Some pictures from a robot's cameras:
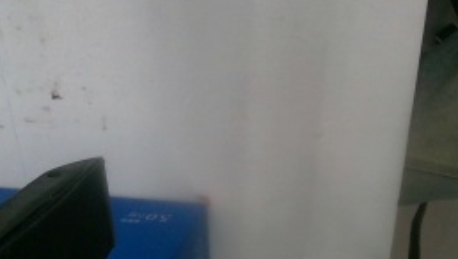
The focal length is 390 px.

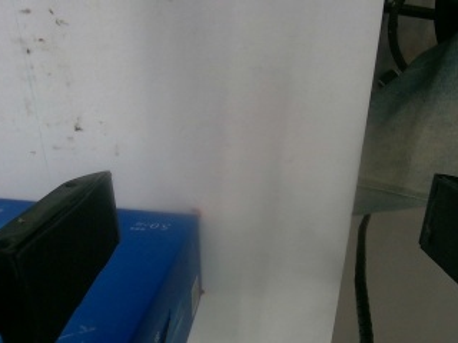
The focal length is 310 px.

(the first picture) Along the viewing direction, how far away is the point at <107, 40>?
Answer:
28 cm
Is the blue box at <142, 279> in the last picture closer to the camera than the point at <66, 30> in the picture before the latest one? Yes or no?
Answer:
yes
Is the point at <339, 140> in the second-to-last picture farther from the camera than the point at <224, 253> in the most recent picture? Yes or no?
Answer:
no
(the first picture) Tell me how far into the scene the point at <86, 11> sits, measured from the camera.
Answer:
28 cm
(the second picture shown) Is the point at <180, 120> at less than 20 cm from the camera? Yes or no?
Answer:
no
